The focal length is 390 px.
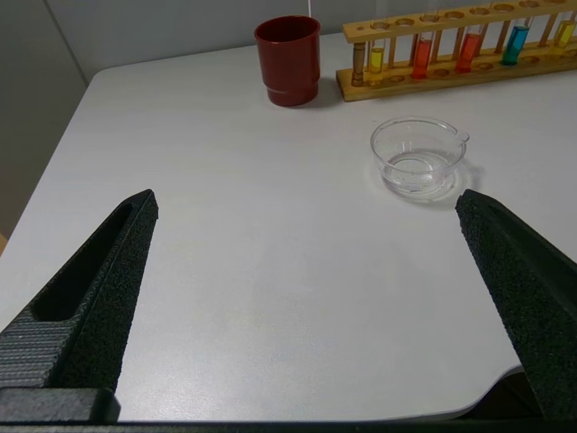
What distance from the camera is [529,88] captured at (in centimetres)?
47.5

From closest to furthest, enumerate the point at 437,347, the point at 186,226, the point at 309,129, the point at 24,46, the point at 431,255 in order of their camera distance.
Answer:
1. the point at 437,347
2. the point at 431,255
3. the point at 186,226
4. the point at 309,129
5. the point at 24,46

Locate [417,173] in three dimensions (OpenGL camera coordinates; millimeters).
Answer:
(118, 39, -359)

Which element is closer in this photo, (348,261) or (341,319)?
(341,319)

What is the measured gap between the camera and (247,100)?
521mm

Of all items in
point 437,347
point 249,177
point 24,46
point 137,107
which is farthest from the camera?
point 24,46

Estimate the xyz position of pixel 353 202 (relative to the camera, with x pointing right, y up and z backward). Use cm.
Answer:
(6.3, 1.4, -38.0)

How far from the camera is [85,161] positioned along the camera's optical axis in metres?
0.468

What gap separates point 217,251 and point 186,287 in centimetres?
4.5

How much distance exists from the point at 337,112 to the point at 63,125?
0.576m

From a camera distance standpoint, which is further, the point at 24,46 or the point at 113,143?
the point at 24,46

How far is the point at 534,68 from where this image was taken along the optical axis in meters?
0.487

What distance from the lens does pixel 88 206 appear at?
41.6 centimetres

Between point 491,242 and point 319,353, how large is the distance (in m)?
0.207

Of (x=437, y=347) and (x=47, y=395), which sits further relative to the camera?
(x=437, y=347)

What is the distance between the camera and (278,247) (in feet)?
1.162

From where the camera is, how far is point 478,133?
42.8 cm

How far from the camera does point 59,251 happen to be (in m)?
0.378

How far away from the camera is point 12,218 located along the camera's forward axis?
0.932 meters

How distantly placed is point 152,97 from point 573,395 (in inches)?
22.83

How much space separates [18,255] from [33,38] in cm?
44.2

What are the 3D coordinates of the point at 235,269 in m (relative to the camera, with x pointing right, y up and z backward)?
(-0.047, -0.047, -0.344)

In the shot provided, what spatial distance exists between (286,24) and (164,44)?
26.1cm
